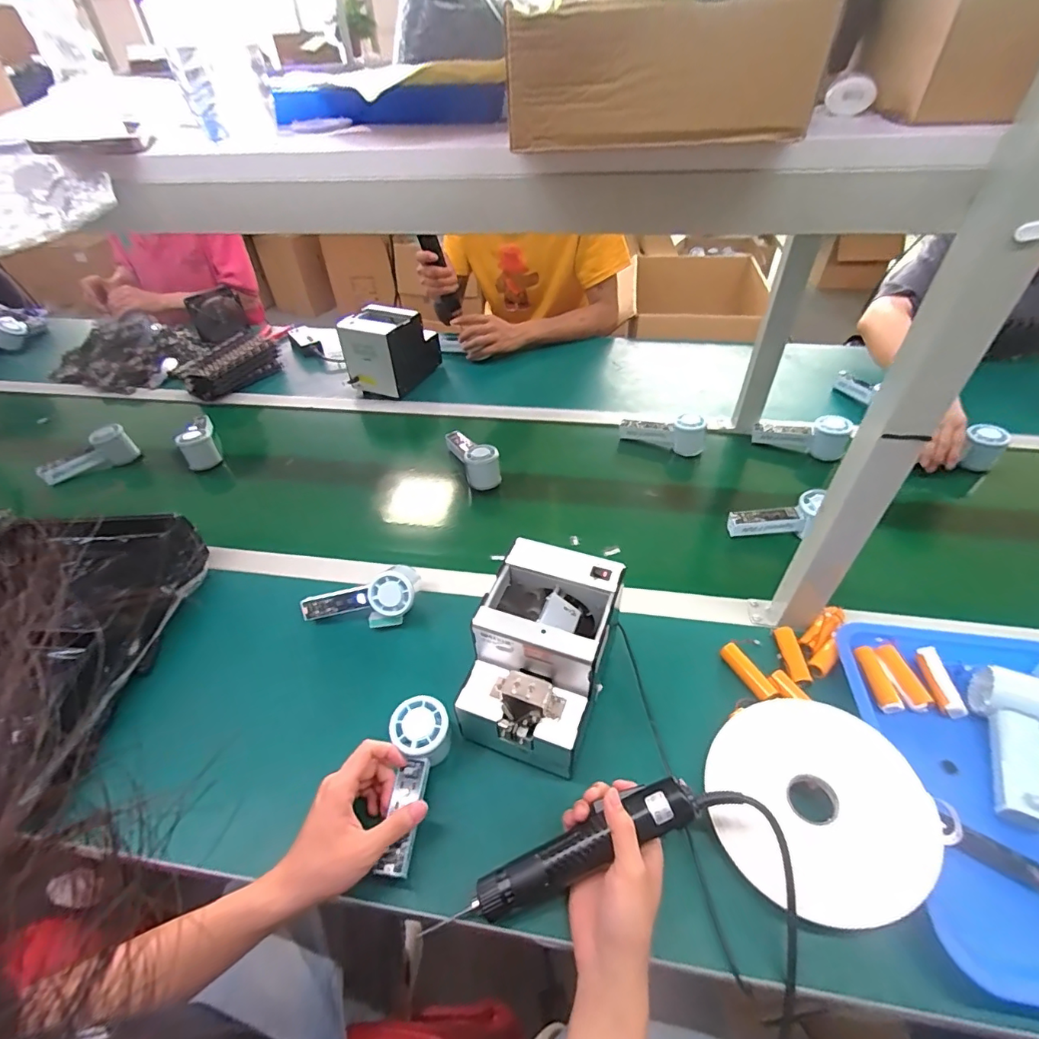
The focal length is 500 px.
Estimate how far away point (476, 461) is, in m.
0.855
